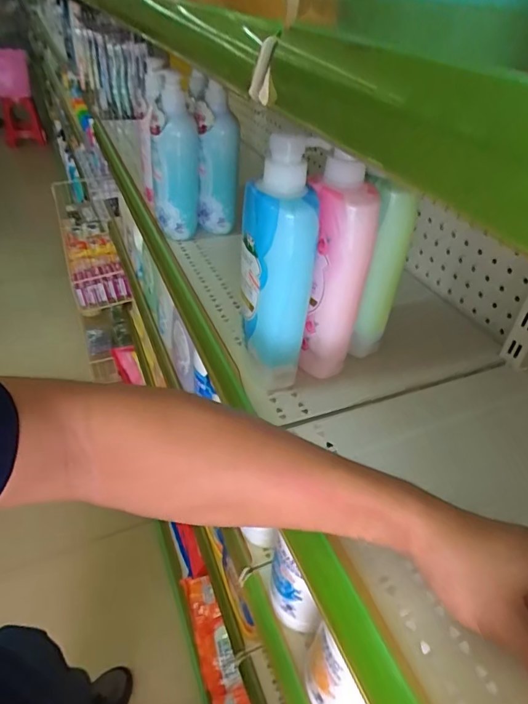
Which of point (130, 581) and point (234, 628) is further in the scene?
point (130, 581)

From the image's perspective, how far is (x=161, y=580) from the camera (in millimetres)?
1391

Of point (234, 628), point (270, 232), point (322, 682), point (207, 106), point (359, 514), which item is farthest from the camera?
point (234, 628)

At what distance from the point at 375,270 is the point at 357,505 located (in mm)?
251

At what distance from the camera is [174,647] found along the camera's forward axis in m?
1.260

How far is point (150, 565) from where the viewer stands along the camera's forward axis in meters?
1.434

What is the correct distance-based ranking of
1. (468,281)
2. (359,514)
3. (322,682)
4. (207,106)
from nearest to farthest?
1. (359,514)
2. (322,682)
3. (468,281)
4. (207,106)

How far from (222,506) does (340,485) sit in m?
0.079

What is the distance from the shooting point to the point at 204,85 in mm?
683

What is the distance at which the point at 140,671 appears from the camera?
1231mm

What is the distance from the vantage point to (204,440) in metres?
0.309

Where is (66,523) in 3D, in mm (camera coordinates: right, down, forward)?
(-647, 562, 1508)

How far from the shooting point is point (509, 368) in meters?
0.549

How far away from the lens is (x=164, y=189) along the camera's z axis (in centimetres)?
74.9

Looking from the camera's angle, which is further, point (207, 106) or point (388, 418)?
point (207, 106)

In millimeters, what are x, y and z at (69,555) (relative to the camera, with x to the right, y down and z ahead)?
(-612, 639, 1444)

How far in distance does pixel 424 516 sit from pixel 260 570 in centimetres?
41.1

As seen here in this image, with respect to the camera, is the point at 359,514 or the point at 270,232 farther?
the point at 270,232

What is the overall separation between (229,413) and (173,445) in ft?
0.146

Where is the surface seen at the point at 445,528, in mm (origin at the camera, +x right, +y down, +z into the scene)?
(110, 106, 277)

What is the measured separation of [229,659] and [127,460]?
1.008 meters

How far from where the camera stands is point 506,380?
0.526m

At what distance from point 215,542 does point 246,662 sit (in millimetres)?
213
